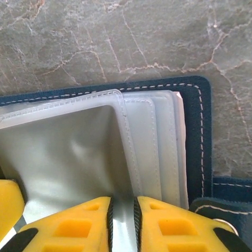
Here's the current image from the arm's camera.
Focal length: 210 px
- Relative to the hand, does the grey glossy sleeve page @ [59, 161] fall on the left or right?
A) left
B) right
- A) left
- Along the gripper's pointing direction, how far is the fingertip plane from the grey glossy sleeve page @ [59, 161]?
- 0.4 inches
